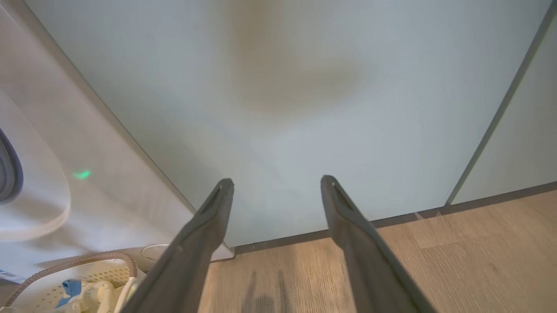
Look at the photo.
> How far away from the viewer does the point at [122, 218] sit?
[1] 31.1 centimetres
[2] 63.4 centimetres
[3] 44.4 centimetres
[1] 31.1 centimetres
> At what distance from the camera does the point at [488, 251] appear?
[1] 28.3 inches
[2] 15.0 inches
[2] 15.0 inches
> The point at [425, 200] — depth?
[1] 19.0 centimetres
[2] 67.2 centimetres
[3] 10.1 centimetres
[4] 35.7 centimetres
[4] 35.7 centimetres
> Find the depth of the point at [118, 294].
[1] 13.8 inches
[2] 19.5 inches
[1] 13.8 inches
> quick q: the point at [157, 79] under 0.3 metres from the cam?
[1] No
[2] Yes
[2] Yes
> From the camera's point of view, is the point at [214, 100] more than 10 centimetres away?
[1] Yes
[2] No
[1] Yes
